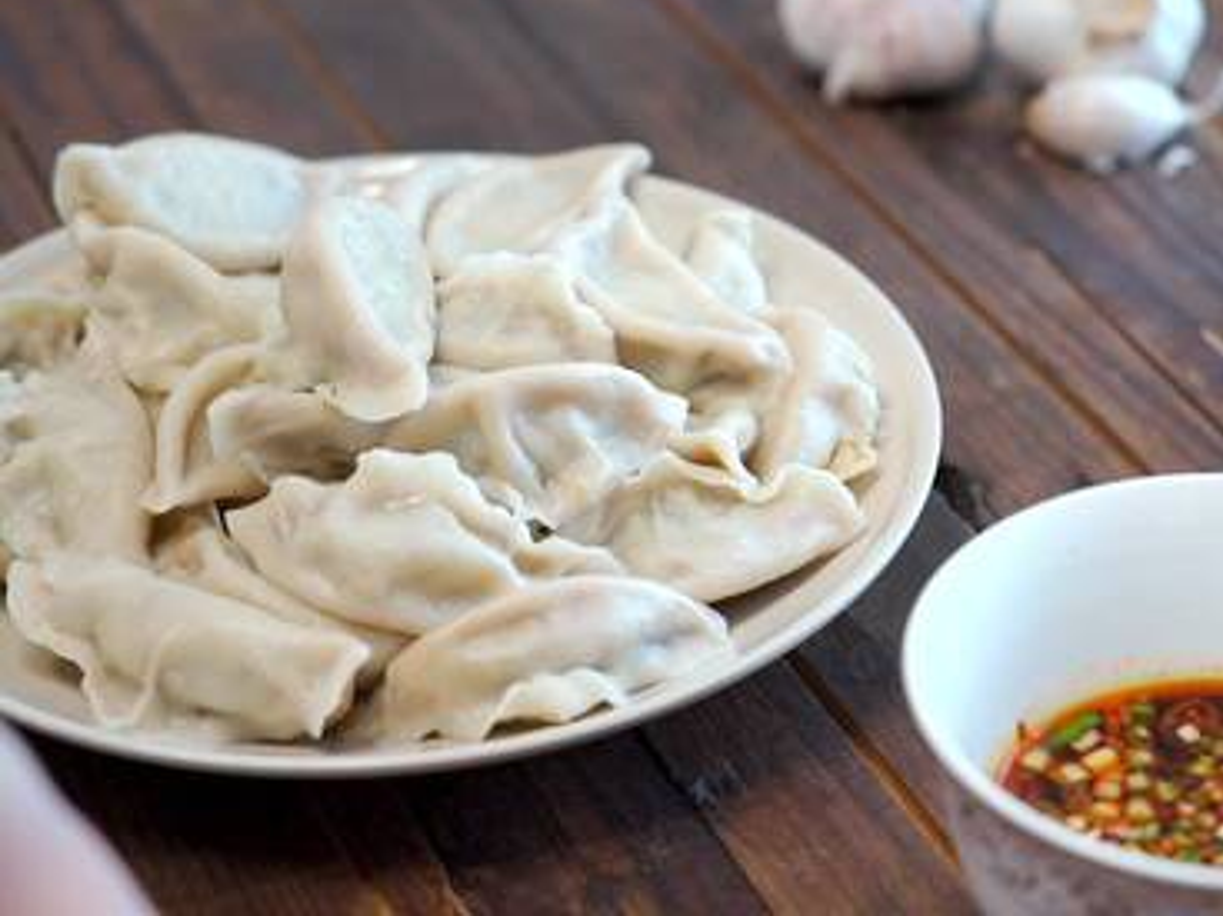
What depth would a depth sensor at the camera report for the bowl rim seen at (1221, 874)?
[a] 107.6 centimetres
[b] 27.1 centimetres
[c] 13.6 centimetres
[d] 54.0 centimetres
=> [d]
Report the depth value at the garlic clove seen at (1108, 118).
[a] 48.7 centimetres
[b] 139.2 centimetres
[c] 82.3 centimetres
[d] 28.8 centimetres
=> [c]
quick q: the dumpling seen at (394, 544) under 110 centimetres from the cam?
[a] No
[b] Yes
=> [b]
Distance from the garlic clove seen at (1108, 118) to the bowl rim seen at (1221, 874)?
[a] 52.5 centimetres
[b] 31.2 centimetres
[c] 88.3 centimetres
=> [b]
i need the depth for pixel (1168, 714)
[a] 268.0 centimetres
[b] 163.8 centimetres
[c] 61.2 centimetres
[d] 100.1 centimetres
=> [c]
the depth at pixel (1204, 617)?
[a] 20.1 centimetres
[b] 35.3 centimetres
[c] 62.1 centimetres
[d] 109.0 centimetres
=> [c]
